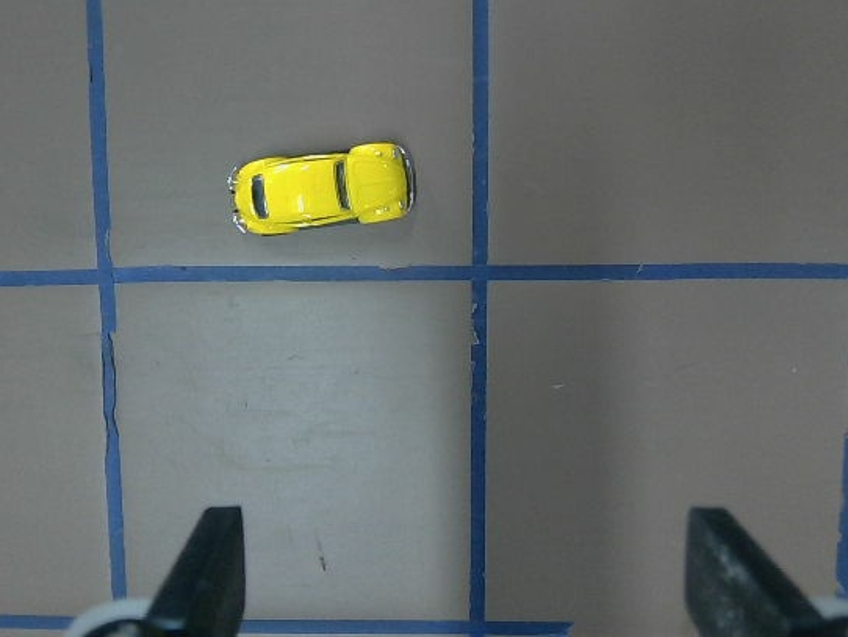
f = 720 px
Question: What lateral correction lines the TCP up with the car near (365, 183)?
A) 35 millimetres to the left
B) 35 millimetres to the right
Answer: A)

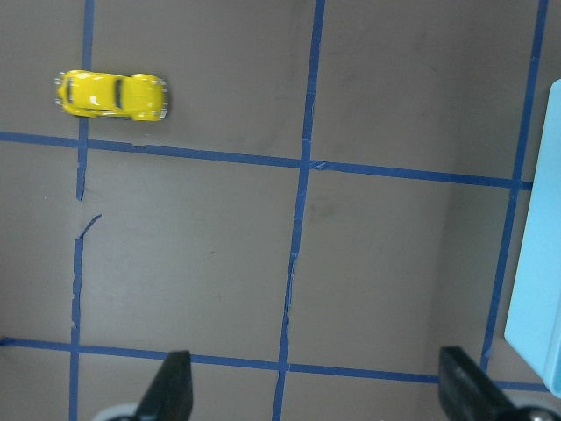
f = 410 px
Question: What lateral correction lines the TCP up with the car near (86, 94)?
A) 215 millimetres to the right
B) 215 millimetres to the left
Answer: B)

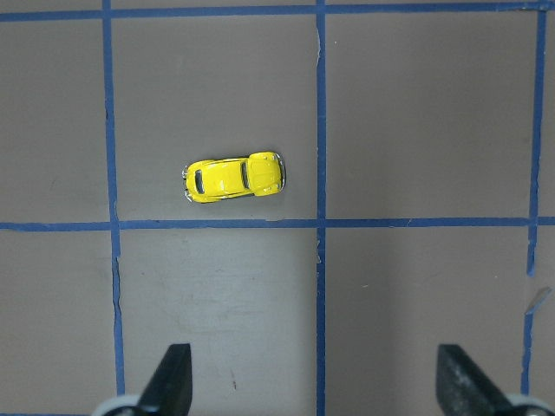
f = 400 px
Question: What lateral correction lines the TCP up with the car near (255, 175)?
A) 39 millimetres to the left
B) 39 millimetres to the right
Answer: A)

